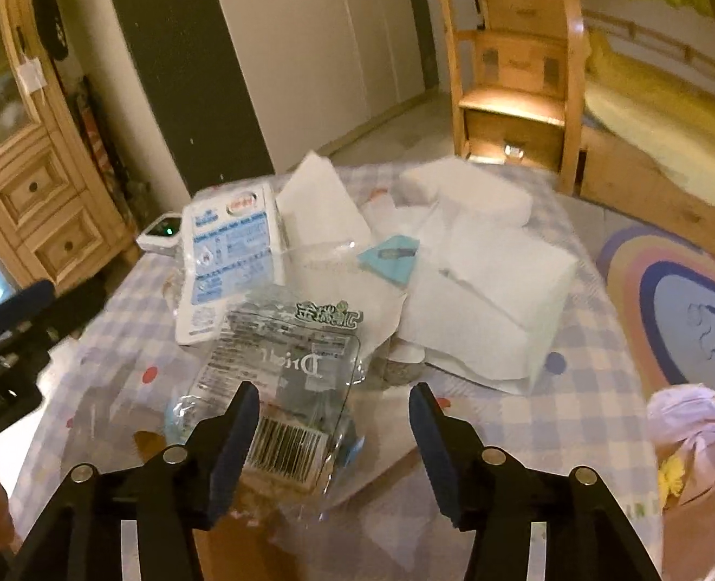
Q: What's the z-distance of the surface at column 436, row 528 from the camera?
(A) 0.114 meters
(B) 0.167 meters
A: (A) 0.114 meters
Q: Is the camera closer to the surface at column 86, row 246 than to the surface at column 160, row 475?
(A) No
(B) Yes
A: (A) No
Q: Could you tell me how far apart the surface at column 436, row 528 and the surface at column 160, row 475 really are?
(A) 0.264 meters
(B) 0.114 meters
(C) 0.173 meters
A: (B) 0.114 meters
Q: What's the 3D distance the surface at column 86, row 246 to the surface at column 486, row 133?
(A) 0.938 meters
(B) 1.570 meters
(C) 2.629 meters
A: (B) 1.570 meters
